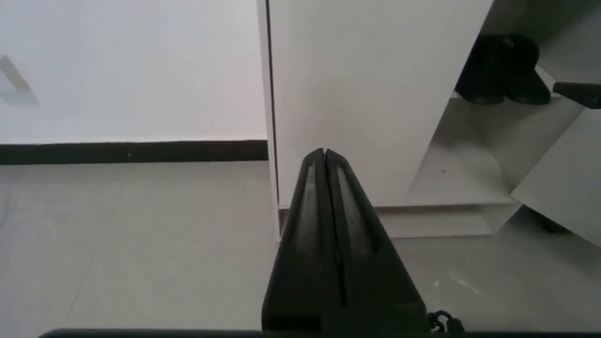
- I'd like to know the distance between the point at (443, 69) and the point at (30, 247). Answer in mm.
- About 710mm apart.
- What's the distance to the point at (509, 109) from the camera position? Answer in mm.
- I'd say 472mm.
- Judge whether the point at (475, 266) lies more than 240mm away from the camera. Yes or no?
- Yes
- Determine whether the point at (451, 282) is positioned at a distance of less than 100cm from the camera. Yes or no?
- Yes
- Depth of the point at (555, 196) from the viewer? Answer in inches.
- It's 17.0in away.
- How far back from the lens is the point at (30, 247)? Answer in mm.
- Maybe 541mm.
